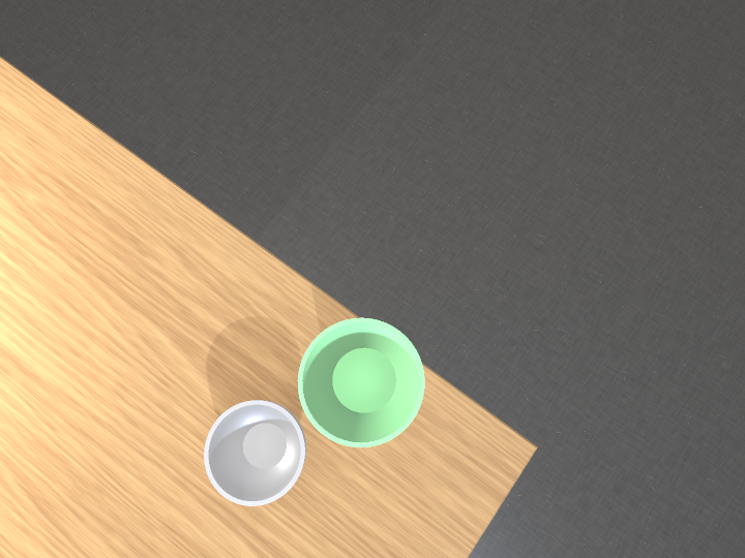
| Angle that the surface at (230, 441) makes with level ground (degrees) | 51 |
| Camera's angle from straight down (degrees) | 11 |
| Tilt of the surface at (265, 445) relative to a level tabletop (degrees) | 0 |
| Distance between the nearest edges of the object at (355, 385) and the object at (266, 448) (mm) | 31 |
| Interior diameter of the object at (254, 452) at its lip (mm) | 85 |
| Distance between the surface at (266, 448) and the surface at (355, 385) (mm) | 109 |
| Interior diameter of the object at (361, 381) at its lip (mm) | 92 |
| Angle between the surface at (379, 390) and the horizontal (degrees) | 0 |
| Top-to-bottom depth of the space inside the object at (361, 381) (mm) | 121 |
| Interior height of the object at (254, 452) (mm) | 43 |
